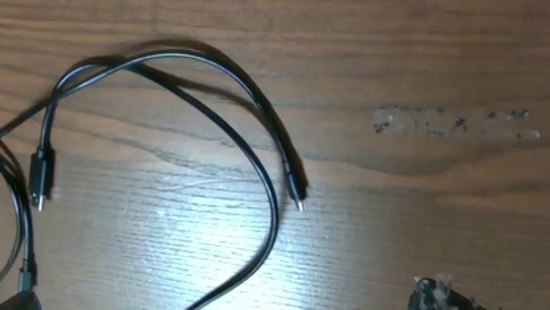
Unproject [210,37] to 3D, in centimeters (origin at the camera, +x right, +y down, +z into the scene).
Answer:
(-3.7, -6.6, 24.2)

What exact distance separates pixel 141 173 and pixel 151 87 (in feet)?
0.188

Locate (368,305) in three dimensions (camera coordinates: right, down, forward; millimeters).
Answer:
(59, 96, 280)

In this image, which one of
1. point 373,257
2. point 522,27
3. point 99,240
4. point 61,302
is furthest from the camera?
point 61,302

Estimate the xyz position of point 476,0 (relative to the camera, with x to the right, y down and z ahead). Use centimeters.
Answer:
(9.6, -7.4, 22.4)

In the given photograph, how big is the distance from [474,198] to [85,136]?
23.8 cm

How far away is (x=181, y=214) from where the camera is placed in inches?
10.93

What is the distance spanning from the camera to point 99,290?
1.004 ft

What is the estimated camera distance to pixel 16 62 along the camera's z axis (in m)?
0.260

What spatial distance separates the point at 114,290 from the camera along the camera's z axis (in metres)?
0.304

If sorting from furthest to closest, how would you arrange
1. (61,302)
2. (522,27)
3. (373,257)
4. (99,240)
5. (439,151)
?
(61,302), (99,240), (373,257), (439,151), (522,27)

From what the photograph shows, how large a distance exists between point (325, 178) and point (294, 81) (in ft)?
0.197

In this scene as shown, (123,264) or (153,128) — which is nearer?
(153,128)

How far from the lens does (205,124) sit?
258 mm

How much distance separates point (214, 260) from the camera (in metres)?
0.285

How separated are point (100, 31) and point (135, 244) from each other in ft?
0.474

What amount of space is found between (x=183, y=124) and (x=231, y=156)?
1.38 inches

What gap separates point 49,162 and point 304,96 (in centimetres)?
17.7

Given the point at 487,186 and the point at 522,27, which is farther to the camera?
the point at 487,186

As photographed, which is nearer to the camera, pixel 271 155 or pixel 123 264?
pixel 271 155

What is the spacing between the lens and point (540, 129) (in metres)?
0.238

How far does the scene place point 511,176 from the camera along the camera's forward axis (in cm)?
24.6

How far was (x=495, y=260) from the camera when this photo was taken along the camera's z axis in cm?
26.1
